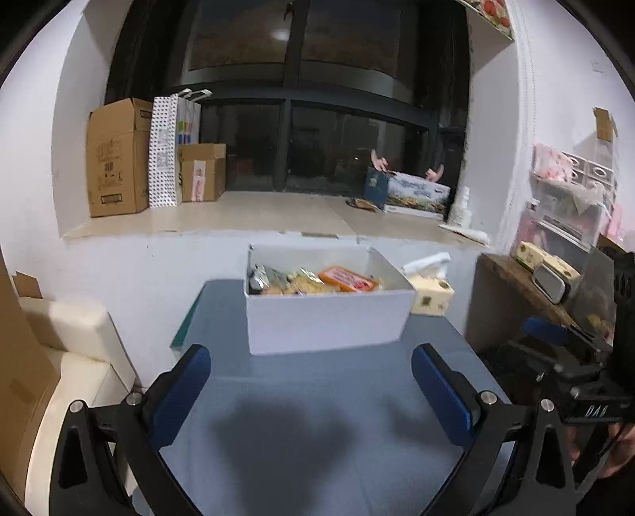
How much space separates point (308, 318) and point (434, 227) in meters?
0.673

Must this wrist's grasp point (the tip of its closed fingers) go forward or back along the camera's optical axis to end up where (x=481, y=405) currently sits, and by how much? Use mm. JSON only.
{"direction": "back", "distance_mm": 68}

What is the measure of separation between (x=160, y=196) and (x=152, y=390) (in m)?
0.832

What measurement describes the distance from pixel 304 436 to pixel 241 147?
1057 millimetres

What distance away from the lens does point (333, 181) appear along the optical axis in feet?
3.505

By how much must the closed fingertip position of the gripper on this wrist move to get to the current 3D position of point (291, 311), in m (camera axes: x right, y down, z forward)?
(-0.032, 0.019, 0.226)

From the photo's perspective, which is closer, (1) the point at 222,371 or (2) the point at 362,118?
(1) the point at 222,371

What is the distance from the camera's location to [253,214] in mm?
677

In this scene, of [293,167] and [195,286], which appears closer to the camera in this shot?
[195,286]

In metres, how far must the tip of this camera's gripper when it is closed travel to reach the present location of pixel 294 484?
0.224

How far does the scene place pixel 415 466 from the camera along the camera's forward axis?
225 millimetres

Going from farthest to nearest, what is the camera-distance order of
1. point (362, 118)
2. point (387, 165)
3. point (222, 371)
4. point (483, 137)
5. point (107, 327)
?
point (387, 165), point (362, 118), point (483, 137), point (107, 327), point (222, 371)

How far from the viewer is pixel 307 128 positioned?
934mm

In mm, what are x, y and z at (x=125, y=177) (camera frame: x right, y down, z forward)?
(-600, -312, 561)

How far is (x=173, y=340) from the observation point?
660mm

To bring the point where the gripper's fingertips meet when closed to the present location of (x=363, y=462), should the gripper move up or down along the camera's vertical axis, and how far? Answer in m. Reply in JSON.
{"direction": "down", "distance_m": 0.202}

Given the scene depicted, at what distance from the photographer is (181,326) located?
626 millimetres

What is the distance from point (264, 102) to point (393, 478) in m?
1.209

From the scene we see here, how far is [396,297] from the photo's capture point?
1.279 ft

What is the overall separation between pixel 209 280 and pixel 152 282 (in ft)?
0.574

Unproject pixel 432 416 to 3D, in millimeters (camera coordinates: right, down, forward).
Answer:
(185, 219, 297)

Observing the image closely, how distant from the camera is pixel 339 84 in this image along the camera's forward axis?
2.747 feet

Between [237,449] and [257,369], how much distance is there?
0.142 metres

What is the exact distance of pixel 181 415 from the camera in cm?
7.6

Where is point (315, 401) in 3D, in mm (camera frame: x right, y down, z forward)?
(4, 184, 321)

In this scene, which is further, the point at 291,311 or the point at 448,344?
the point at 448,344

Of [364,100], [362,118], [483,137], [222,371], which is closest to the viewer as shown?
[222,371]
